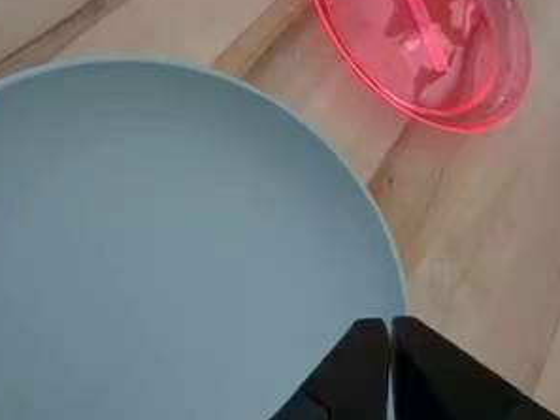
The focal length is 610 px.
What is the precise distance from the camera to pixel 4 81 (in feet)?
0.736

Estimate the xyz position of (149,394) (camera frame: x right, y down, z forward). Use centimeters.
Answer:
(-4.8, 7.0, 23.1)

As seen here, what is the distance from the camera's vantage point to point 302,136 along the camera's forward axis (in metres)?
0.270

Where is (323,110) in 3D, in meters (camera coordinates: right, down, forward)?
(0.022, -0.049, 0.306)

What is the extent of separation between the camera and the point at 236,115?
265mm

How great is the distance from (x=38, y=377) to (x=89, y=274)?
0.134 ft

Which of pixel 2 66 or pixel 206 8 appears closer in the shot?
pixel 2 66

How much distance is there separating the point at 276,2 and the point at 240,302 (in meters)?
0.155

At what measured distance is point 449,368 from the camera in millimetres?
80

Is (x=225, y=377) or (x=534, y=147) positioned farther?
(x=534, y=147)

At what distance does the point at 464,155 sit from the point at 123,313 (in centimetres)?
20.5

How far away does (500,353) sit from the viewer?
1.008 ft

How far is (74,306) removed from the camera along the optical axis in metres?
0.231

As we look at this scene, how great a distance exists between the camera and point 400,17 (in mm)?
349

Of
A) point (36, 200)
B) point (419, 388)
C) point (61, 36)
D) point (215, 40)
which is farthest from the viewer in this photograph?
point (215, 40)

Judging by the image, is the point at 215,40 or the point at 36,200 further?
the point at 215,40

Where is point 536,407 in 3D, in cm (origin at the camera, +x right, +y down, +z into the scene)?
(3.0, 2.3, 6.7)

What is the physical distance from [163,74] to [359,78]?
114 mm

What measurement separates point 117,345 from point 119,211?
5.2 cm

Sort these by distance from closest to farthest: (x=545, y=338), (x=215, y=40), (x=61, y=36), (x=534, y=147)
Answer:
(x=61, y=36) < (x=215, y=40) < (x=545, y=338) < (x=534, y=147)

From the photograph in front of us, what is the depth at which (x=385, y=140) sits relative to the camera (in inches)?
12.49

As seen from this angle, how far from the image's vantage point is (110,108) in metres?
0.252

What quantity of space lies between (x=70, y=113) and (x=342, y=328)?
0.141 metres
